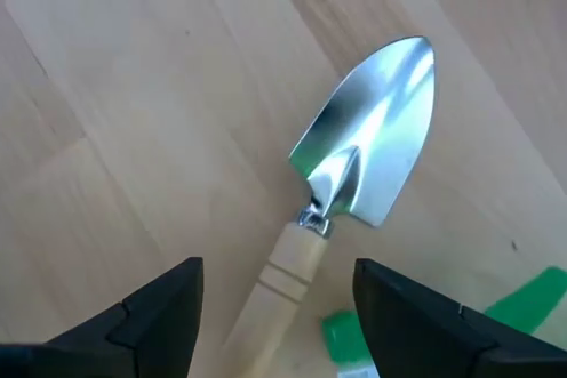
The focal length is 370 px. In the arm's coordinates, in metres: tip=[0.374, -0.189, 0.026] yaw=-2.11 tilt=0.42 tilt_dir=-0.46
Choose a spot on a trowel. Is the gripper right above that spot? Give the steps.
Trowel: at (349, 184)
Where the gripper would land: (274, 267)
Gap right in the image ~ 0.026 m
Gap up in the image ~ 0.029 m
Image right, in the arm's axes = (cos(yaw), sin(yaw)) = (cos(-2.11), sin(-2.11)) = (-0.513, -0.858)
Image up, in the arm's axes = (-sin(yaw), cos(yaw)) = (0.858, -0.513)
Move = gap right * image right + gap up * image up = 0.026 * (-0.513, -0.858) + 0.029 * (0.858, -0.513) = (0.012, -0.037) m
New position = tip + move = (0.374, -0.189) + (0.012, -0.037) = (0.386, -0.226) m
Length of the move = sqrt(0.012**2 + (-0.037)**2) = 0.039 m
Lined up (within 0.02 m)? 0.039 >= 0.02, so no
